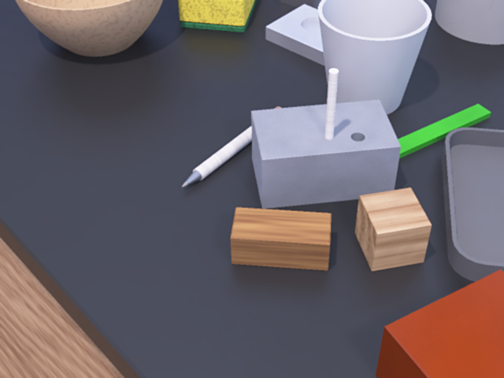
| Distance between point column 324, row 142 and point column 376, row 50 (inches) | 3.6 |
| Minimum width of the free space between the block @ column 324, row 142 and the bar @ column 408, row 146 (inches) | 0.3 |
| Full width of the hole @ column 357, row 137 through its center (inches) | 0.4 |
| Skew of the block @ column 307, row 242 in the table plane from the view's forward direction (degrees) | 83 |
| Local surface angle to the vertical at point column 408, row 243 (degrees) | 0 |
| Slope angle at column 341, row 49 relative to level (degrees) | 81 |
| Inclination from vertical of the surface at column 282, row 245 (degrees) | 2 |
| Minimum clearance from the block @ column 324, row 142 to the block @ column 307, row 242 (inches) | 1.0 |
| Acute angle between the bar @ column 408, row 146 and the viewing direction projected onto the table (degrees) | 59 |
